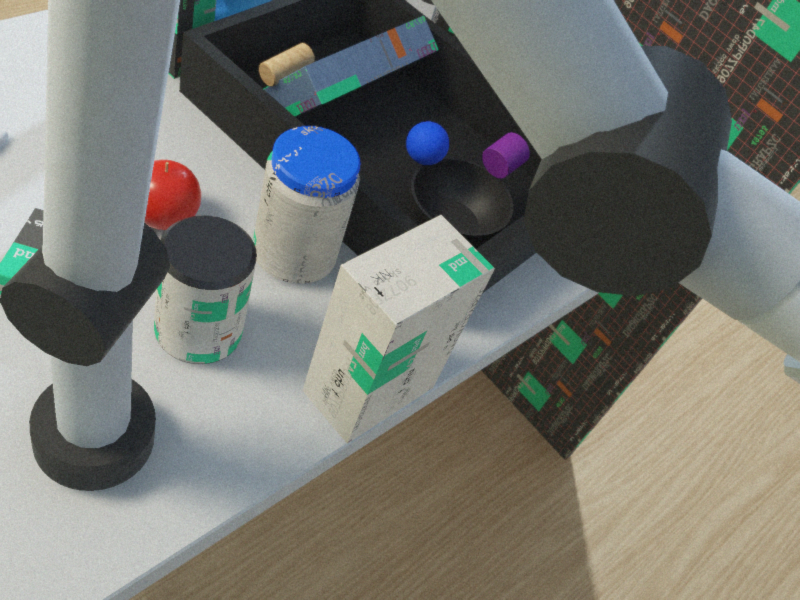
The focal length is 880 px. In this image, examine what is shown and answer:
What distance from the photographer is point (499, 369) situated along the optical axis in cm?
192.0

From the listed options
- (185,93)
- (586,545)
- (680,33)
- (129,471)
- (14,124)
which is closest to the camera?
(129,471)

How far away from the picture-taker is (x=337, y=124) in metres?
0.960

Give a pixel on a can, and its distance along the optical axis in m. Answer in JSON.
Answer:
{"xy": [204, 289], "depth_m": 0.656}

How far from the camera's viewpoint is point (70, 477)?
63.0cm

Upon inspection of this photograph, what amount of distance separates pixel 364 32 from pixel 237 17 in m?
0.194

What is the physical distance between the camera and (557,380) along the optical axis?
5.881 ft

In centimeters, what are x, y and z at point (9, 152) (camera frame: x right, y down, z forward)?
(-36.5, -13.8, 82.6)

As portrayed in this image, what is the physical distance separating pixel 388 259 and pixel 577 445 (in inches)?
51.15

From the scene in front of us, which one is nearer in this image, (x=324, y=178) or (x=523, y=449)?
(x=324, y=178)

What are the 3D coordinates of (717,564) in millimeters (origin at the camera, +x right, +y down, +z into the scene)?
(653, 544, 1817)

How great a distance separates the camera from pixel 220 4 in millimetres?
1027

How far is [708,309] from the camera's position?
2273 mm

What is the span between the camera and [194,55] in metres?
0.883

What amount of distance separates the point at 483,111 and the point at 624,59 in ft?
2.290

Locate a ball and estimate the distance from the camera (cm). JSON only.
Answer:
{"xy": [427, 143], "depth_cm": 86.1}

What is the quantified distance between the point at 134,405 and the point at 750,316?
469 mm

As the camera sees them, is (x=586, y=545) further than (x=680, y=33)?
Yes

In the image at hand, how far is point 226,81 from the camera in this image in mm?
867
